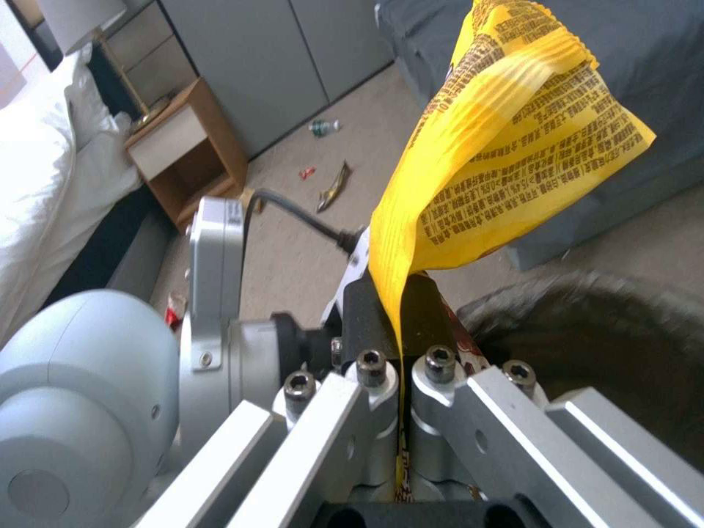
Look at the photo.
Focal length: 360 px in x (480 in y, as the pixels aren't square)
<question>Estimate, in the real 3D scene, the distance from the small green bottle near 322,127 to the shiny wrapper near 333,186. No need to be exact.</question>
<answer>About 0.5 meters.</answer>
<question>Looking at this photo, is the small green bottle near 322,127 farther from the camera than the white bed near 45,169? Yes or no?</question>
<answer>Yes.</answer>
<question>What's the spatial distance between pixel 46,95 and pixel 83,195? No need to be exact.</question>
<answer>About 0.4 meters.</answer>
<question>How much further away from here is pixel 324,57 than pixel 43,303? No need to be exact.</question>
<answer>About 0.7 meters.</answer>
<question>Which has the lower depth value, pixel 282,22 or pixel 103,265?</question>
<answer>Pixel 103,265.</answer>
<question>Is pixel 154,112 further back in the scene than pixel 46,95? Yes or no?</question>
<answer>Yes.</answer>
